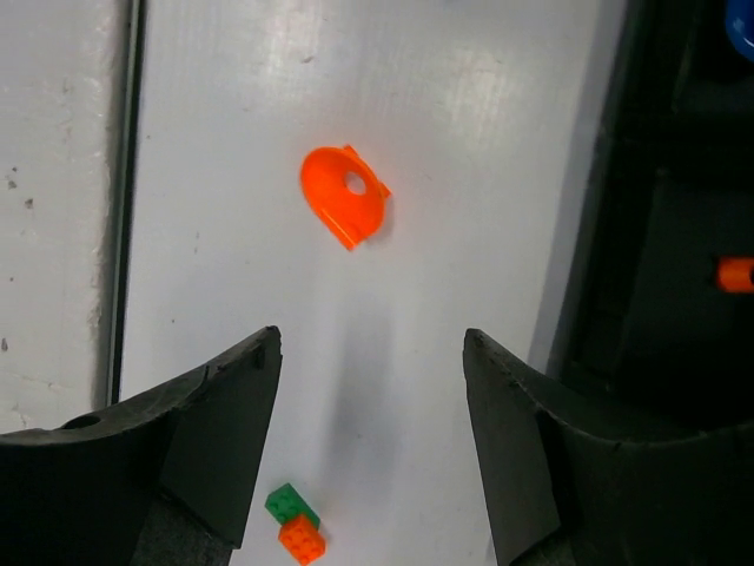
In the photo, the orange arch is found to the left of the gripper.
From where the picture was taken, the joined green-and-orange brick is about 26.0 centimeters away.
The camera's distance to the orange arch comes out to 23.0 centimeters.
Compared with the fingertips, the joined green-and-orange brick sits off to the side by 4.5 centimeters to the left.
